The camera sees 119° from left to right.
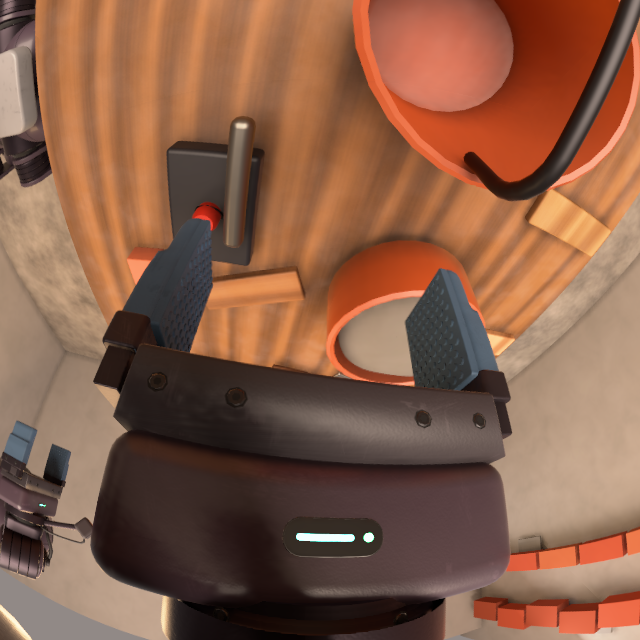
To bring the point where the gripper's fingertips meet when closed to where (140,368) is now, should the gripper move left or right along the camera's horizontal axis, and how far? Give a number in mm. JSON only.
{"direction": "left", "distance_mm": 40}

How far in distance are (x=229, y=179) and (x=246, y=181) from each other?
0.015m

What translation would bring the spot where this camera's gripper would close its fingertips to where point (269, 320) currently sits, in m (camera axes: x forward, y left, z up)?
(0.314, 0.074, -0.020)

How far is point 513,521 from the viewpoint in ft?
5.391

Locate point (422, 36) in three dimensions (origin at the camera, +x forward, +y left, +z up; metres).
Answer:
(0.156, -0.079, 0.219)

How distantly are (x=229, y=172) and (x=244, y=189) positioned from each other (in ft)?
0.068

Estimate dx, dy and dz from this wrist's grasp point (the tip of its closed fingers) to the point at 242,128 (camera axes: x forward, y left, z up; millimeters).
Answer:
(63, 58, 124)

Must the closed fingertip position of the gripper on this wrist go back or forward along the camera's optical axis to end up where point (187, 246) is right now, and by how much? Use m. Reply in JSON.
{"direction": "back", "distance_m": 0.033}

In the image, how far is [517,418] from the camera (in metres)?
1.972

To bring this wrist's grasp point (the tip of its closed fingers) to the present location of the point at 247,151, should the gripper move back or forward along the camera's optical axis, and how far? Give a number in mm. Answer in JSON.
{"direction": "forward", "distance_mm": 81}

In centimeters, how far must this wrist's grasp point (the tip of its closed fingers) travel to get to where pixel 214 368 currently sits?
7.6

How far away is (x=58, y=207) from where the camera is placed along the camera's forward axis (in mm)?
1059

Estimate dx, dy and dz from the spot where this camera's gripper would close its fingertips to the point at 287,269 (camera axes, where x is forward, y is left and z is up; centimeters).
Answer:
(22.8, 3.9, 4.1)

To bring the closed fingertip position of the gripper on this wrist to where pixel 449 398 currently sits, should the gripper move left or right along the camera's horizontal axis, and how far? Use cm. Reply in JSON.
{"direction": "right", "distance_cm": 3.3}

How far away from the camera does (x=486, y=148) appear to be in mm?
153

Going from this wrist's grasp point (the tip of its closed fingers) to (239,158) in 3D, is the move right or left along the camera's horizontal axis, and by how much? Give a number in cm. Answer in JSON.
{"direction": "left", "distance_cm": 6.4}

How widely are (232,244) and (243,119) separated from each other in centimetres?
12.1

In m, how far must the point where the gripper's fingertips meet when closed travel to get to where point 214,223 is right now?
0.180

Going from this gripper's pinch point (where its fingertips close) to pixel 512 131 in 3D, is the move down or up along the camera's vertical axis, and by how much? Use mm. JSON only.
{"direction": "up", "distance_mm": 111}

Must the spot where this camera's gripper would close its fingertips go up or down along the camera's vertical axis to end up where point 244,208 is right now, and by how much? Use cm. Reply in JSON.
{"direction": "up", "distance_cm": 8.0}
